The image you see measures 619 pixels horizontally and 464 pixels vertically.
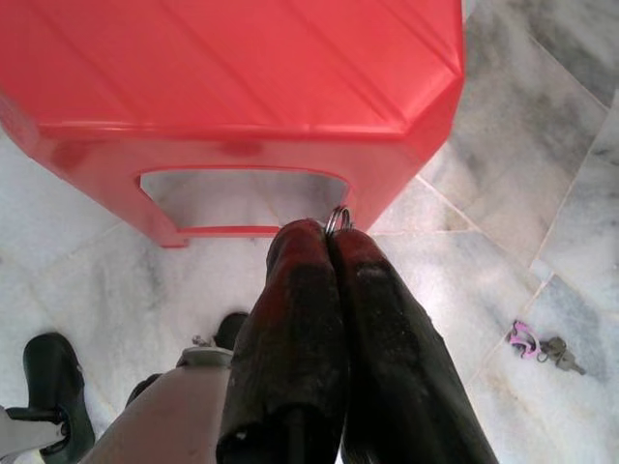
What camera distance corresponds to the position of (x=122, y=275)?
0.626 m

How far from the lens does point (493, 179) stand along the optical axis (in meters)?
0.688

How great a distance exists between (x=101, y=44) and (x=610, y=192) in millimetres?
828

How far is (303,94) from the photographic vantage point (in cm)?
21.7

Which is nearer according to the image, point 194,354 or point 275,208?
point 194,354

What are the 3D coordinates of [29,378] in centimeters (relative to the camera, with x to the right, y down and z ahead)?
(-41.4, 22.6, 58.6)

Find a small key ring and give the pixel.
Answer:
[337, 218]

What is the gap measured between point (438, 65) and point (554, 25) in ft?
2.293

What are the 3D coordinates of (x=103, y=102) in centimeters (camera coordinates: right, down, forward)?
(-11.0, -6.9, 21.3)

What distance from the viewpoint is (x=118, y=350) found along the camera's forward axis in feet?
2.021

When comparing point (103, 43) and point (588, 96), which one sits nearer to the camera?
point (103, 43)

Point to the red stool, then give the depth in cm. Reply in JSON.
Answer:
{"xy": [233, 76], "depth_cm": 21.7}

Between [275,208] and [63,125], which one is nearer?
[63,125]

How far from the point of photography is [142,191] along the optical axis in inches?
13.07

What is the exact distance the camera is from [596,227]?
694mm

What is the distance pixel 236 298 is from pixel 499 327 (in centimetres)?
44.8

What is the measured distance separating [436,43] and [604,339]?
27.56 inches

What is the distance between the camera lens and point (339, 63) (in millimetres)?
221

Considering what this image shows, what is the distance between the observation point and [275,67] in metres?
0.218
